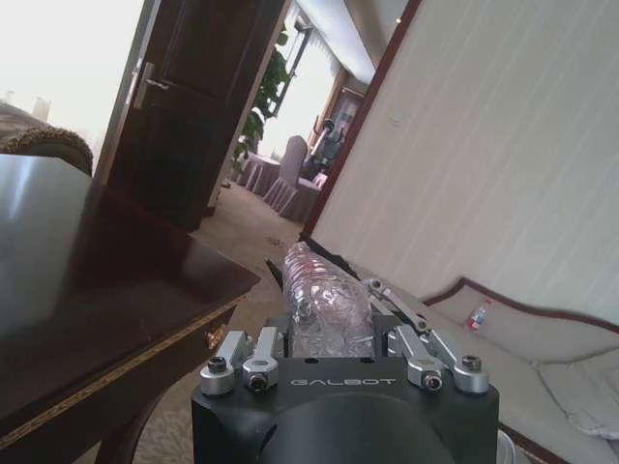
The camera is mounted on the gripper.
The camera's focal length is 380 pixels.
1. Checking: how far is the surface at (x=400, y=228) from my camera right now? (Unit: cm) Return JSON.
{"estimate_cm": 218.7}
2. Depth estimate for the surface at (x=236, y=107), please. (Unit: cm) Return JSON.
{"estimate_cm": 247.5}
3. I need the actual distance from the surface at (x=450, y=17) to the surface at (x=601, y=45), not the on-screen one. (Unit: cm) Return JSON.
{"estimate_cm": 71.3}
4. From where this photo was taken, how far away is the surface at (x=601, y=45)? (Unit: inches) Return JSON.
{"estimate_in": 69.5}
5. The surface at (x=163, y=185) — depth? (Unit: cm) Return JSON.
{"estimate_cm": 229.9}
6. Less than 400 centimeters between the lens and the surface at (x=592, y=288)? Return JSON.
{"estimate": true}
